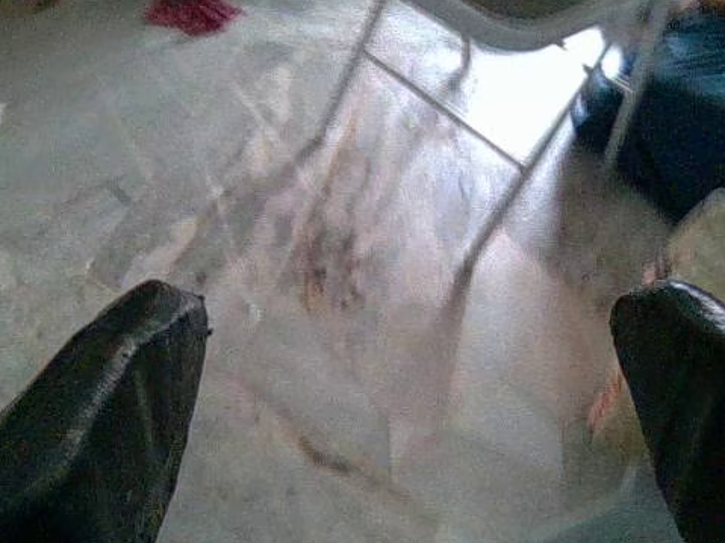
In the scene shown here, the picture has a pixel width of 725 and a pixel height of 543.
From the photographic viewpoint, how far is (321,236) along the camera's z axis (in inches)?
40.72

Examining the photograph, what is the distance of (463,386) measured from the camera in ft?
2.884

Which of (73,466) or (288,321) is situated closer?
(73,466)

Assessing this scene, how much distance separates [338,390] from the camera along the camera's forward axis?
86.7 cm

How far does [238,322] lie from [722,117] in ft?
2.633

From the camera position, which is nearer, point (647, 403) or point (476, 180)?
point (647, 403)

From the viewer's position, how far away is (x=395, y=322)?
3.076ft

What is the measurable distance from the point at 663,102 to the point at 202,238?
0.790 meters

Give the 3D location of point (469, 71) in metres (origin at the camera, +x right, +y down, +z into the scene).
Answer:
(0.237, -0.439, 1.343)

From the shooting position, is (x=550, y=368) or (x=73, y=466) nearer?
(x=73, y=466)

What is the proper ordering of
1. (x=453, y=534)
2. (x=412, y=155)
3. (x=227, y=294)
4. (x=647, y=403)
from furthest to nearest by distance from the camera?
1. (x=412, y=155)
2. (x=227, y=294)
3. (x=453, y=534)
4. (x=647, y=403)

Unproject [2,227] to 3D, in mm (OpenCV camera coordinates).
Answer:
(-594, -72, 1008)

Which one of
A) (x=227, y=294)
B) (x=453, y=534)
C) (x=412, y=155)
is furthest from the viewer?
(x=412, y=155)

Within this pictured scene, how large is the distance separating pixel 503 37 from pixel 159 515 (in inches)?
30.23

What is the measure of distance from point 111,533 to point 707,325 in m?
0.076

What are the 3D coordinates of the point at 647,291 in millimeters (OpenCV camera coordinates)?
(45, 3, 96)

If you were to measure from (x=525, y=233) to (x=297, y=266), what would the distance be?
15.58 inches

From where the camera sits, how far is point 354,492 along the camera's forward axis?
787 millimetres

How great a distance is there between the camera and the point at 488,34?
0.756m

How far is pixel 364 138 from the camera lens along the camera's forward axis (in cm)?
119.3

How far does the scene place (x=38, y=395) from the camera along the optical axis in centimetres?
6.5

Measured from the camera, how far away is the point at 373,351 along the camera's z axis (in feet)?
2.973

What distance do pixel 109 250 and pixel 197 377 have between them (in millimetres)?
976
